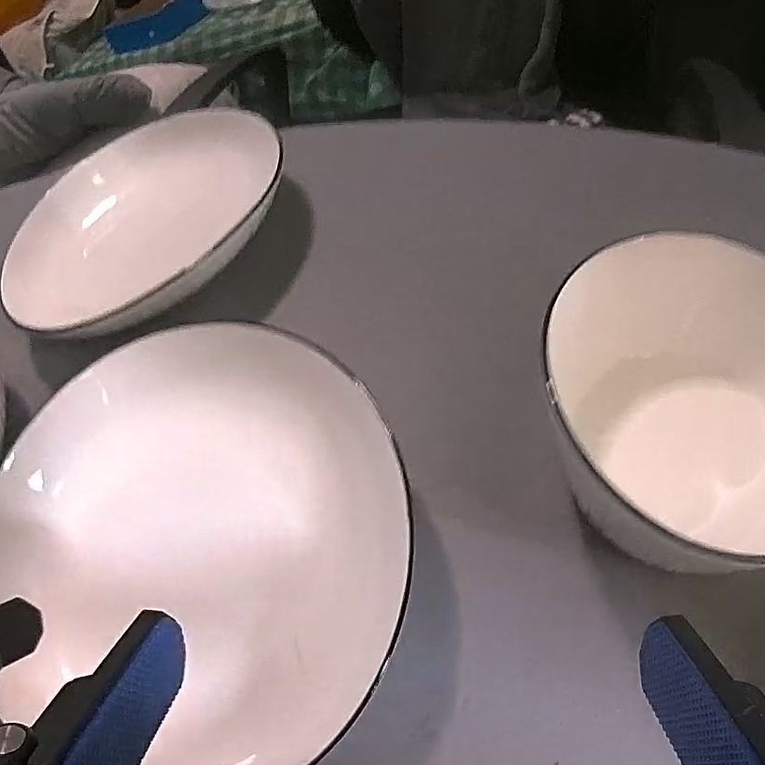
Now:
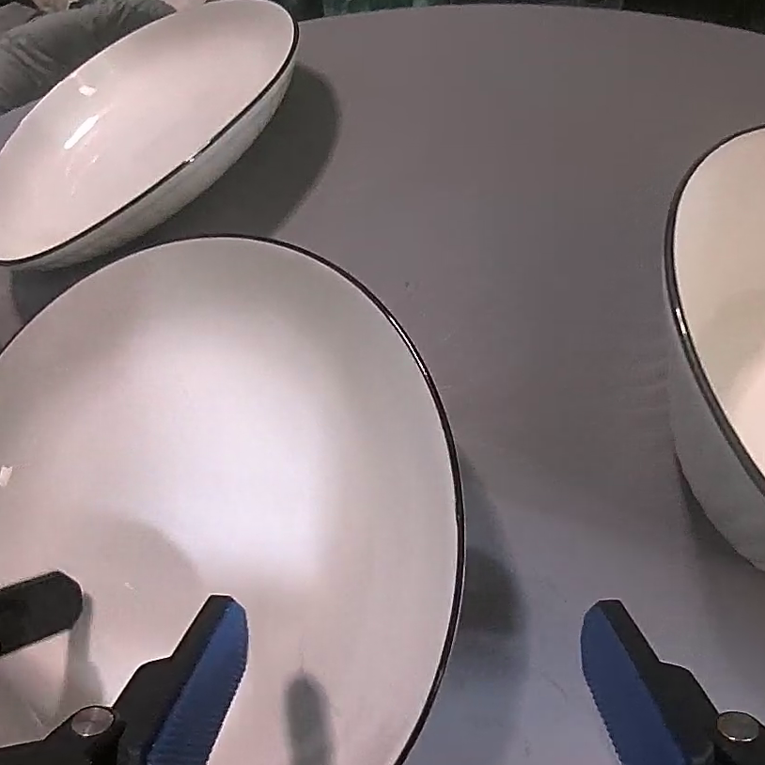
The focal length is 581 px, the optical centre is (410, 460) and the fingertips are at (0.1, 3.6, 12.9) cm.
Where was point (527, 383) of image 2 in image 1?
[462, 435]
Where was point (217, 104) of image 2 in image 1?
[216, 208]
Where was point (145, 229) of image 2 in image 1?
[159, 311]
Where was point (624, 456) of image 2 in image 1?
[533, 484]
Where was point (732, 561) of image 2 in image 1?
[615, 555]
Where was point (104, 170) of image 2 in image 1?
[117, 255]
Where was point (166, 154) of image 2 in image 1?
[173, 247]
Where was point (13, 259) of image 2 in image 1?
[46, 329]
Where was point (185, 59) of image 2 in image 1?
[184, 162]
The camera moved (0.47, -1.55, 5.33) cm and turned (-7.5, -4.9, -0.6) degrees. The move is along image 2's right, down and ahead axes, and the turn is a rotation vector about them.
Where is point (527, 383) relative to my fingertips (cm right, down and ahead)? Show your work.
Match in image 1: (462, 435)
Lens distortion: small
Without the rotation = (462, 435) rotated by (7.5, 4.9, 0.6) degrees = (514, 358)
Disparity in y = 358 - 383 = -25 px
Pixels from centre = 358 - 460 = -102 px
Depth = (focal length * move down - pixels from centre * move ahead) / disparity = (581 * (-1.55) - (-102) * 5.33) / (-25) = (-900.55 - (-543.66)) / (-25) = -356.89 / (-25) = 14.3 cm
Right of the camera = (x - centre x) * depth / focal length = (527 - 410) * 14.3 / 581 = 2.9 cm
Down from the camera = (y - centre y) * depth / focal length = (383 - 460) * 14.3 / 581 = -1.9 cm
From the fingertips = (right, down, depth) - fingertips = (2.9, -1.9, 14.3) - (0.1, 3.6, 12.9) = (2.8, -5.5, 1.4) cm
If I closed now, would that point be between the fingertips? no
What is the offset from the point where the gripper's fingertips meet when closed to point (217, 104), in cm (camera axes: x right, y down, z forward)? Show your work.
Match in image 1: (216, 208)
Lens distortion: too large to triangulate
Estimated depth: about 20.7 cm
Right of the camera: about -8.4 cm
Down from the camera: about -15.5 cm
From the fingertips = (right, down, depth) - fingertips = (-8.4, -15.5, 20.7) - (0.1, 3.6, 12.9) = (-8.5, -19.1, 7.8) cm
If I closed now, would that point be between the fingertips? no
